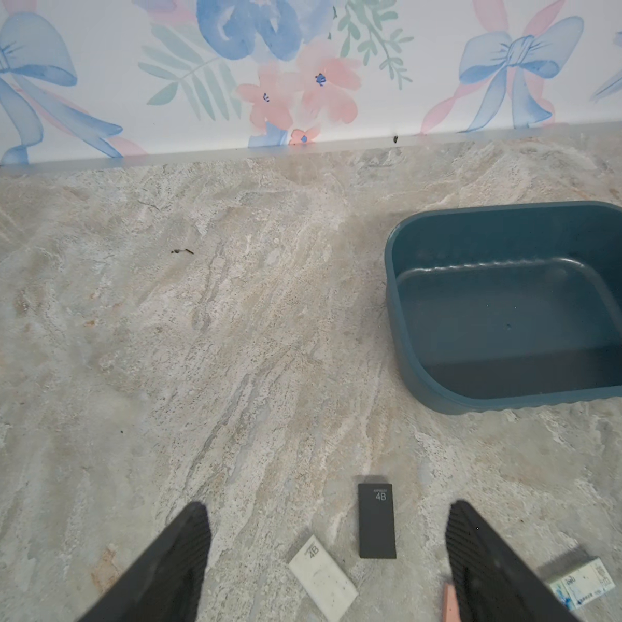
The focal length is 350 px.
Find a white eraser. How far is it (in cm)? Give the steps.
Position in the image: (324, 577)
Opposite edges: (306, 592), (339, 567)
Span in the image = sqrt((339 - 306)**2 + (592 - 567)**2) = 41 px
Real span ~ 2.6 cm
Depth = focal length * real span / span in the image = 350 * 2.6 / 41 = 22.2 cm
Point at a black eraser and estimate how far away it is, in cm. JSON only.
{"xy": [377, 520], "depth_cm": 24.6}
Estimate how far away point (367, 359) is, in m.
0.311
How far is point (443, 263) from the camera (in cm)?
34.8
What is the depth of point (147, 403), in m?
0.288
